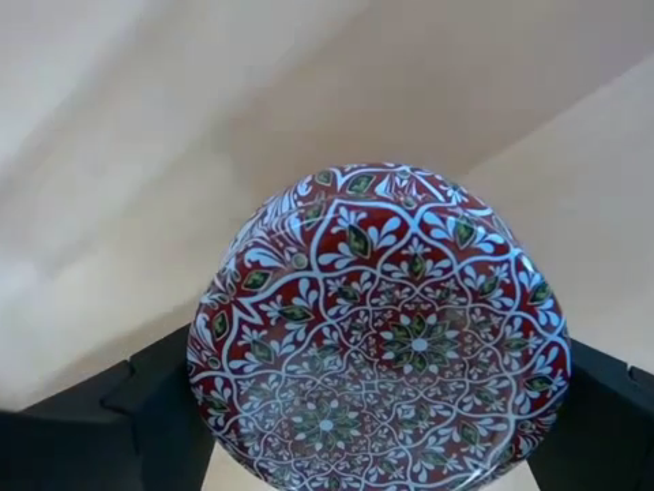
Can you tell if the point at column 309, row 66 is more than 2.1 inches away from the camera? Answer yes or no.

Yes.

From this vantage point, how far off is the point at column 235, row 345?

2.9 inches.

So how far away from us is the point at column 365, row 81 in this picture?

4.4 inches.

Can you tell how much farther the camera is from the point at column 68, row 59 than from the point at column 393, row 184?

1.7 inches.

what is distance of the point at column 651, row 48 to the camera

4.2 inches.

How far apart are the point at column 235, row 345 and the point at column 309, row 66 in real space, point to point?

2.9 inches.

